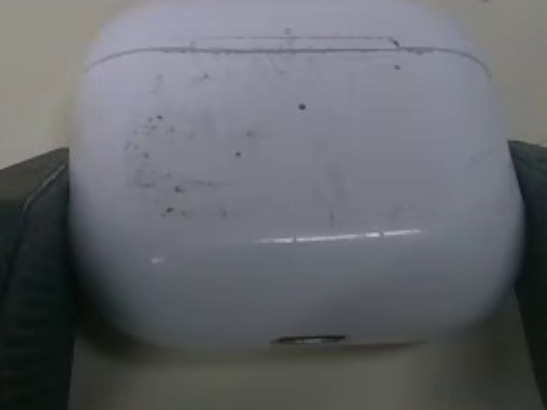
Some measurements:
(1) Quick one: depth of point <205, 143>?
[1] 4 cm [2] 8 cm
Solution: [2]
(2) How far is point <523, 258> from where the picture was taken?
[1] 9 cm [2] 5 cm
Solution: [1]
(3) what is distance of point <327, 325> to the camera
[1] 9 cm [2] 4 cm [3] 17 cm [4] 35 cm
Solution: [1]
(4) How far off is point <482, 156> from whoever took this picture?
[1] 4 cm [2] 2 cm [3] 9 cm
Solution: [3]
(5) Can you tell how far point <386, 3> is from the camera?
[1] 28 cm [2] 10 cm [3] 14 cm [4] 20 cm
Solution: [2]
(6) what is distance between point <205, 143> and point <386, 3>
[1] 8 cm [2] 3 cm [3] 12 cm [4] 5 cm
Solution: [2]
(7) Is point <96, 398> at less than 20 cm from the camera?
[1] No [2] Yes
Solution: [2]
